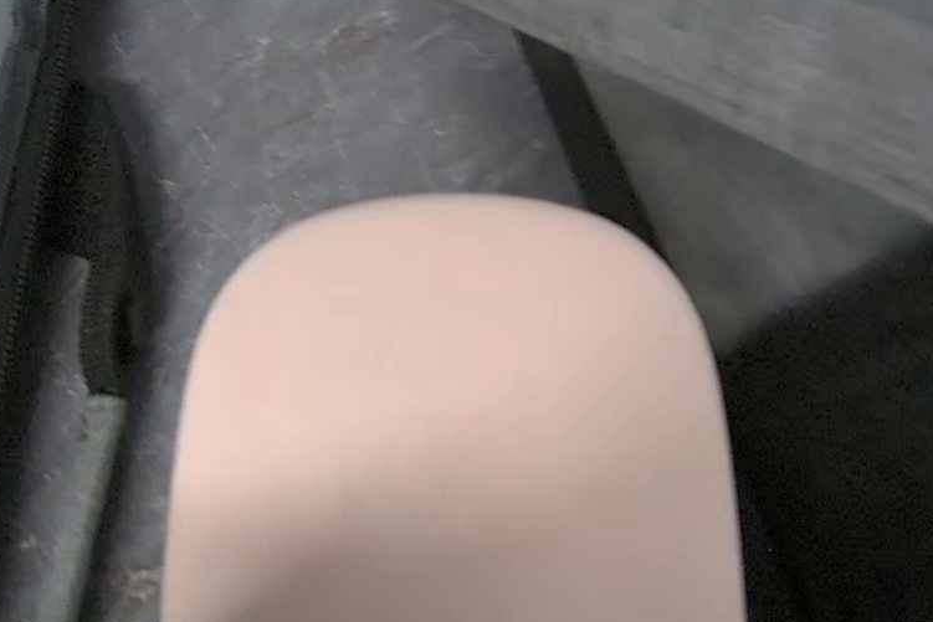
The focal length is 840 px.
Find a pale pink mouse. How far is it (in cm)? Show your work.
Location: (454, 528)
Edges: (162, 590), (743, 590)
Apparent span = 743 - 162 = 581 px
Actual span ~ 5.9 cm
Depth = focal length * actual span / apparent span = 840 * 5.9 / 581 = 8.5 cm
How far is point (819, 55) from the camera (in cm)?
10.2
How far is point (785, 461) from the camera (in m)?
0.10
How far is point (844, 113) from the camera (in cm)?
10.0
